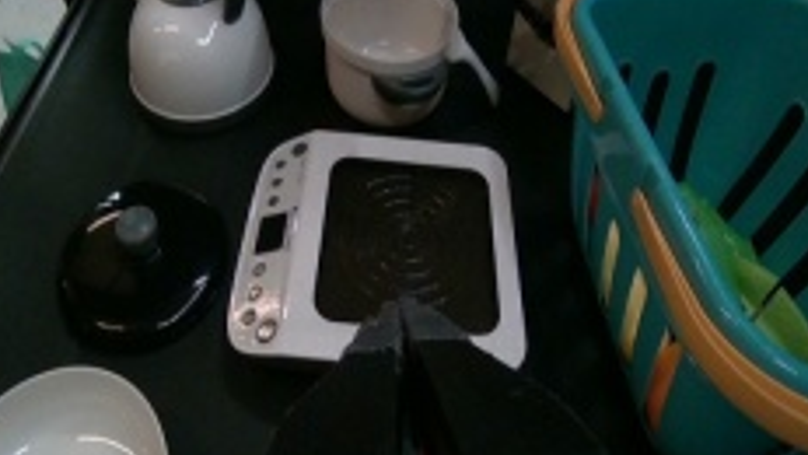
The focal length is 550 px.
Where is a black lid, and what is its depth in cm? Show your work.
Position in the image: (148, 260)
Edges: (64, 264), (222, 264)
Size in pixels = 222 - 64 = 158 px
True size ~ 10.0 cm
Depth = focal length * true size / size in pixels = 550 * 10.0 / 158 = 34.8 cm
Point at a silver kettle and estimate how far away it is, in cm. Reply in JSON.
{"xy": [197, 43], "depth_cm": 42.1}
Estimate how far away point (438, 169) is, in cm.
39.9
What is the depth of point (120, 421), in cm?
29.8
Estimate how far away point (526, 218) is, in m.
0.419
